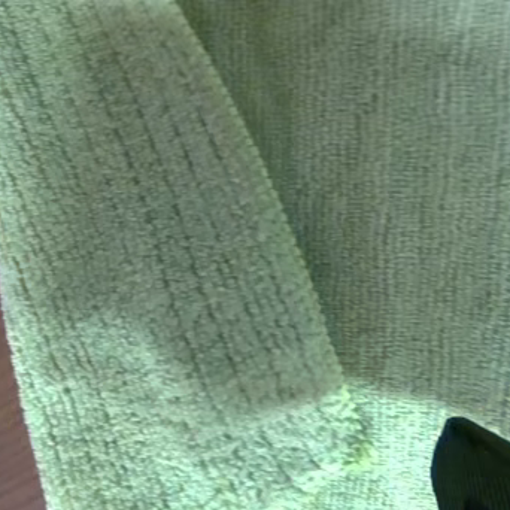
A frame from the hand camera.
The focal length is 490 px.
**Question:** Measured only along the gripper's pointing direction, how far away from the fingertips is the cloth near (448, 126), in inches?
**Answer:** In the gripper's forward direction, the gap from the tips to the cloth near (448, 126) measures 1.6 in.

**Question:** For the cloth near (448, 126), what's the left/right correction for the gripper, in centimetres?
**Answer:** To line the gripper up with the cloth near (448, 126), it needs to move 5.5 cm to the right.

